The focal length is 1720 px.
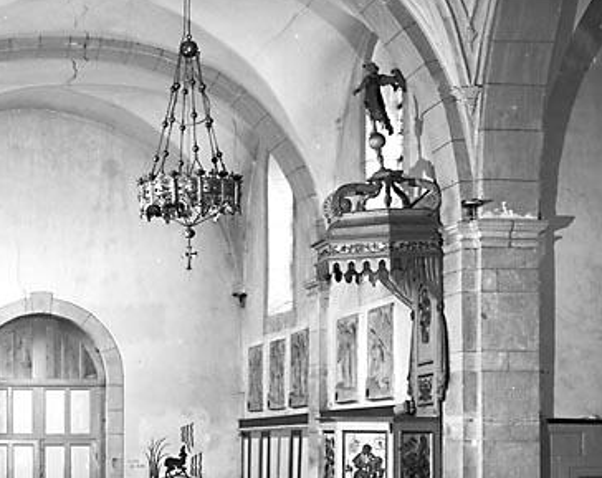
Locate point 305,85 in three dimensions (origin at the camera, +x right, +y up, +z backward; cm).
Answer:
(4, 157, -1752)

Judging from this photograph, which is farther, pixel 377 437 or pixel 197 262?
pixel 197 262

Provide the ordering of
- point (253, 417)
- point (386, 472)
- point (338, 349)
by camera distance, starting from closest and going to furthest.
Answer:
point (386, 472), point (338, 349), point (253, 417)

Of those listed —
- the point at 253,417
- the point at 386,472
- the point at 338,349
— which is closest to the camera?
the point at 386,472

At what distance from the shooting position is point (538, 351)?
13.0 m

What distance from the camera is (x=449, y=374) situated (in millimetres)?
13384

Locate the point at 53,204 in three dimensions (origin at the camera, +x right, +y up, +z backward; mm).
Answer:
(-3198, 450, -22097)

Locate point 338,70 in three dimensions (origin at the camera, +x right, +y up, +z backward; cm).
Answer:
(37, 167, -1705)

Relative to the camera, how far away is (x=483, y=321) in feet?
42.3

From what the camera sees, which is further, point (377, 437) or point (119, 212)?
point (119, 212)

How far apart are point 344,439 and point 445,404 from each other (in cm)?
84

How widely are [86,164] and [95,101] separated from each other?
1.15 meters

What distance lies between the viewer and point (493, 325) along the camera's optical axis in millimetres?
12913

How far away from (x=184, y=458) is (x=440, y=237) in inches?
364

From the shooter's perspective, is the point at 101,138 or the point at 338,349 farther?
the point at 101,138

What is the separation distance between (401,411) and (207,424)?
789cm

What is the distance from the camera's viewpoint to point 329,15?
16.1 metres

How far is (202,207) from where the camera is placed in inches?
539

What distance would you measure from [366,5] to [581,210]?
2.36m

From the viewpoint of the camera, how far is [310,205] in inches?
713

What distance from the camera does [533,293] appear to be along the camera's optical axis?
12998 millimetres

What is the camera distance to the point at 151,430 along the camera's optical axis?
22.0m

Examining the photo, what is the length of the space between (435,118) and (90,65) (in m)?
7.19
